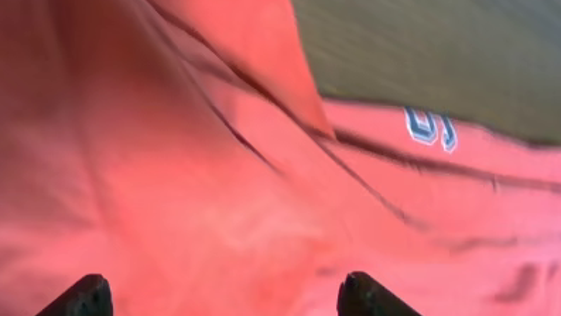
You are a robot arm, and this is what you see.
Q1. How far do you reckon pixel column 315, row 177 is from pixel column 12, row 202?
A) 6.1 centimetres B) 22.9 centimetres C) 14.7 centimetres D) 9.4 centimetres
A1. C

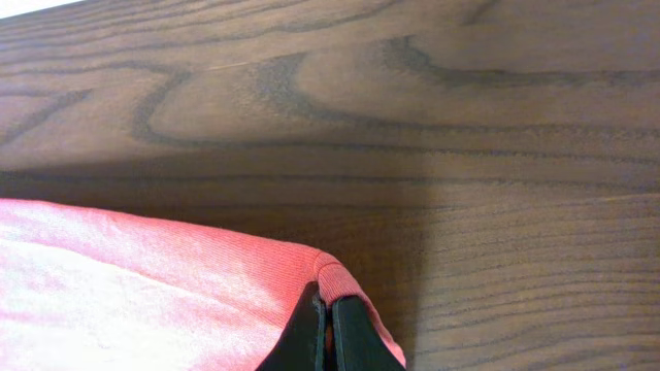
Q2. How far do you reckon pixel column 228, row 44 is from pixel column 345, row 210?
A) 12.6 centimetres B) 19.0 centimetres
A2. A

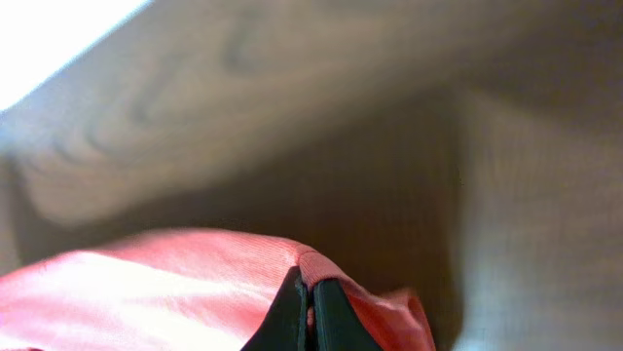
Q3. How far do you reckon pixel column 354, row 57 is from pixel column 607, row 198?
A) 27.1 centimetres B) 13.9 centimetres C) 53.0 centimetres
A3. B

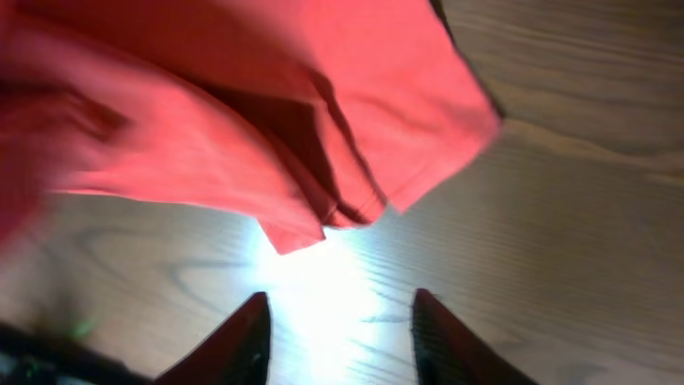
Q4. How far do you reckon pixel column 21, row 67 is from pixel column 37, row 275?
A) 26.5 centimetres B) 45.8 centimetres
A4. A

